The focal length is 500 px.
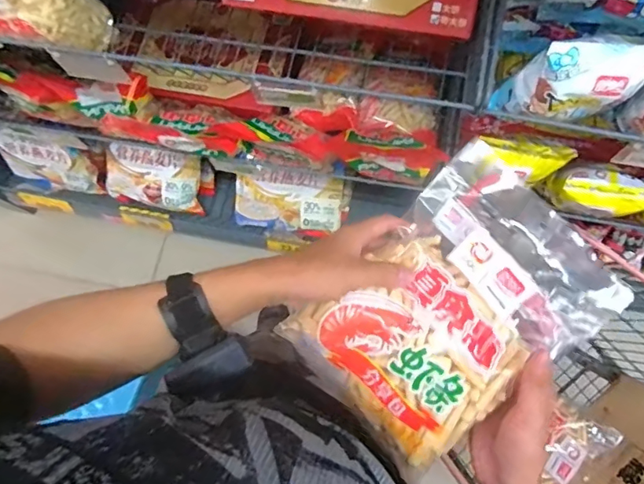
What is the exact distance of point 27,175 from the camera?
145.9 cm

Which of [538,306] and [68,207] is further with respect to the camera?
[68,207]

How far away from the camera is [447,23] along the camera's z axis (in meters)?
0.721

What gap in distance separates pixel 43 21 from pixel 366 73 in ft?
1.887

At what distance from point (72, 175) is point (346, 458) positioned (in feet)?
4.173

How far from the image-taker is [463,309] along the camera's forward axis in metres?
0.418

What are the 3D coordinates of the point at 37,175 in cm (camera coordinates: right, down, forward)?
(-78.8, -18.5, 146.1)

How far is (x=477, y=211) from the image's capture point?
1.504 ft

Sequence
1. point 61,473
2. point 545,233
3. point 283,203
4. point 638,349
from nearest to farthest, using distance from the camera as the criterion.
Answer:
point 61,473, point 545,233, point 638,349, point 283,203

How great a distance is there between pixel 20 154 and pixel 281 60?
2.680ft

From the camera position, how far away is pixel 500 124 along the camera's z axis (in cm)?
93.9

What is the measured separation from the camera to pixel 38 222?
65.90 inches

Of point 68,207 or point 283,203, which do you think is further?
point 68,207

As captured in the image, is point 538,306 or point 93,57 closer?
point 538,306

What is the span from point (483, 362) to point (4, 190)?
4.966ft

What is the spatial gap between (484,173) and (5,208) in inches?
65.09

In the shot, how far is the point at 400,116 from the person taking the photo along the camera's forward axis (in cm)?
102.7

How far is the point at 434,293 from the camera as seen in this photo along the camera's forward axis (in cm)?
42.2

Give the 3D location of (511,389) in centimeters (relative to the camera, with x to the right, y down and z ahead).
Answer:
(16.7, 12.9, 43.2)

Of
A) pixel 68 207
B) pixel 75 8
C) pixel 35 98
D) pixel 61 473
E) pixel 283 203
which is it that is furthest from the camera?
pixel 68 207

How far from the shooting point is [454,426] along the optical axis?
423 millimetres

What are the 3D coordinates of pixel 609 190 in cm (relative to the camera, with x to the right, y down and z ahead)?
(48.0, -8.5, 80.3)

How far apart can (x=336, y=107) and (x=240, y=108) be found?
0.684ft
